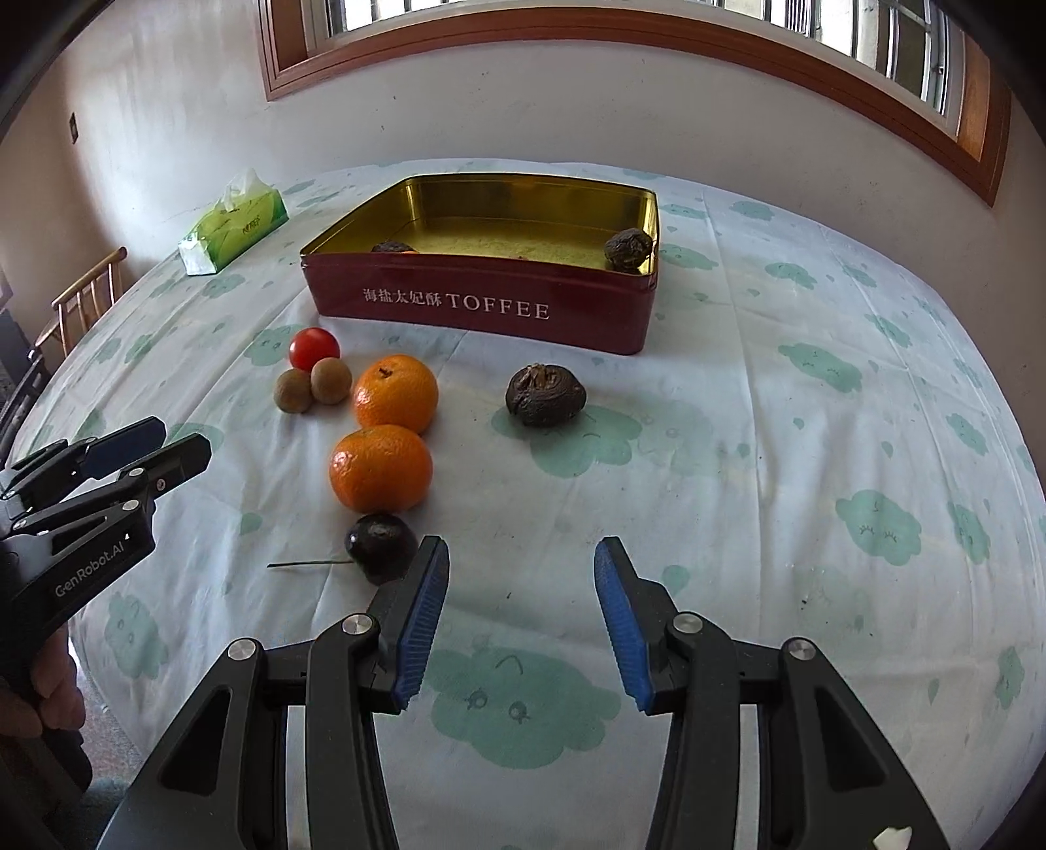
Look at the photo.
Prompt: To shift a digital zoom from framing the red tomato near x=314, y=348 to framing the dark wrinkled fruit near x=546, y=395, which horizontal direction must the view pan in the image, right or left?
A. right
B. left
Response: A

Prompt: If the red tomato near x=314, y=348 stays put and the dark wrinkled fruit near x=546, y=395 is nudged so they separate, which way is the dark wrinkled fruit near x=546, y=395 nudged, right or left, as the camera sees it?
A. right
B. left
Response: A

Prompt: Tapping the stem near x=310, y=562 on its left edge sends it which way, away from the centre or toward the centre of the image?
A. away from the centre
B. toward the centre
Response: B

